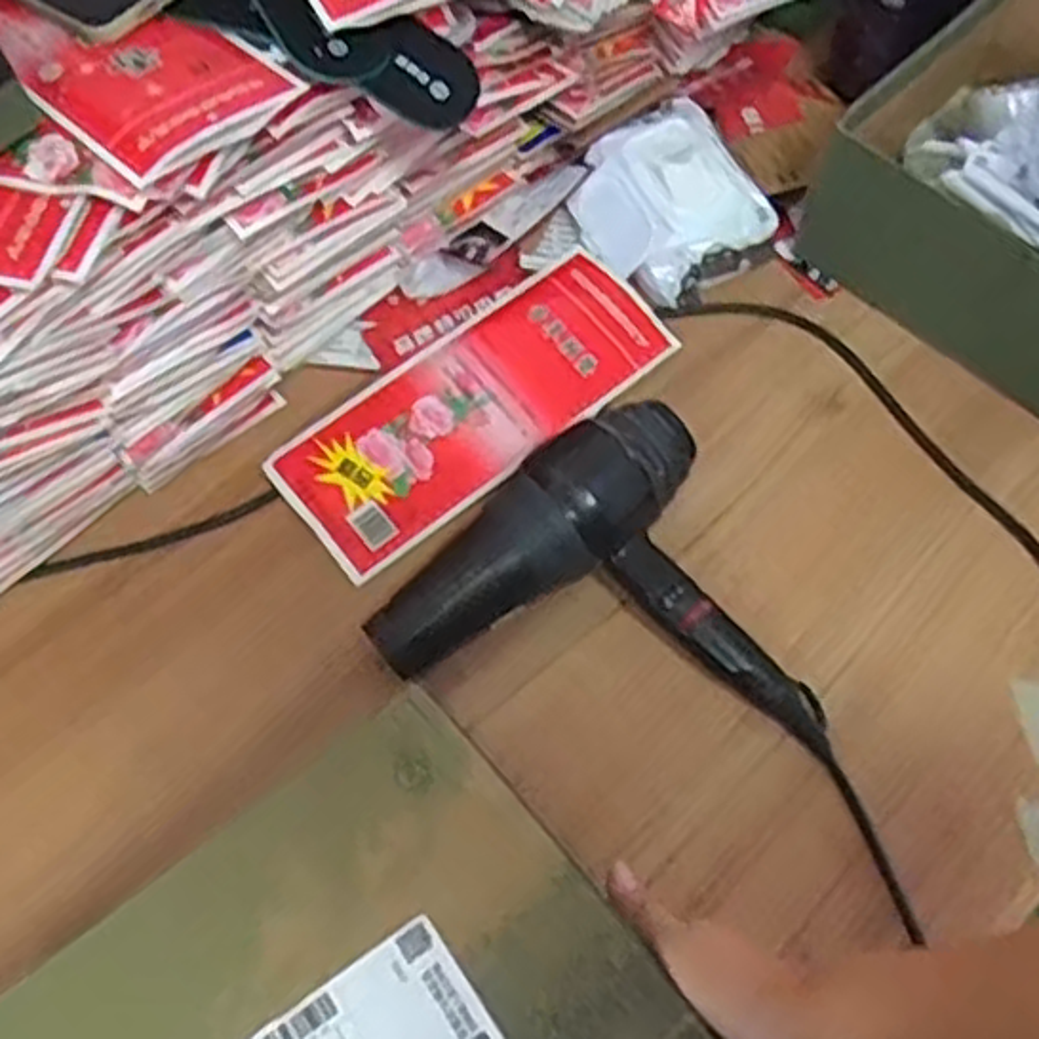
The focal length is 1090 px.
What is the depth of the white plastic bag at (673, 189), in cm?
83.2
